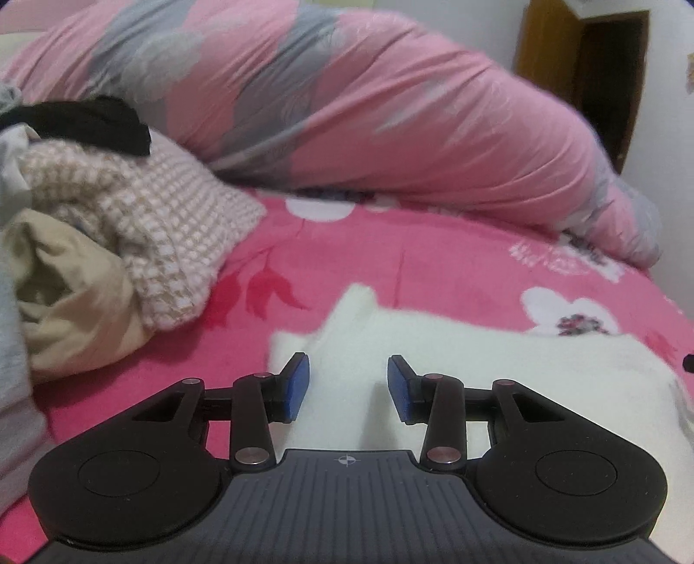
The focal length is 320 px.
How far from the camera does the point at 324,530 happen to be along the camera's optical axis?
43 mm

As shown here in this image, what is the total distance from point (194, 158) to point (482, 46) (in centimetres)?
226.5

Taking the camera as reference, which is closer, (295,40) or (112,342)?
(112,342)

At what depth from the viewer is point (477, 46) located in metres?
1.664

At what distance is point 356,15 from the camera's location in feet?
1.155

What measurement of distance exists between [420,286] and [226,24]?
1.371ft

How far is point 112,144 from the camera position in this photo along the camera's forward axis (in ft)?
0.656

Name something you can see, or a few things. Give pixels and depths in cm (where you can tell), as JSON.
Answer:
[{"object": "garment", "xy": [477, 369]}, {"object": "brown door", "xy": [542, 61], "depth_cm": 148.7}]

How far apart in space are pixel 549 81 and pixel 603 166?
1.749 metres

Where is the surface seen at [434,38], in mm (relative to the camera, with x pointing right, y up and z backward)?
(133, 386, -386)

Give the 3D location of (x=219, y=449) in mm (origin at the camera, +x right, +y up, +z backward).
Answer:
(-68, -85, -146)

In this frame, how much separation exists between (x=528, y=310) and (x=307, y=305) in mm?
251

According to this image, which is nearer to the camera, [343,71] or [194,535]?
[194,535]

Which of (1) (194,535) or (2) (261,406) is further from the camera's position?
(2) (261,406)

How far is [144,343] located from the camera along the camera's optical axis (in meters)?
0.187

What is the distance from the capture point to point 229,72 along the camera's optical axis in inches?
12.91

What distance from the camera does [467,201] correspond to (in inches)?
20.07

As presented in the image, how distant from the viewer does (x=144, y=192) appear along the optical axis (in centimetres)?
19.0
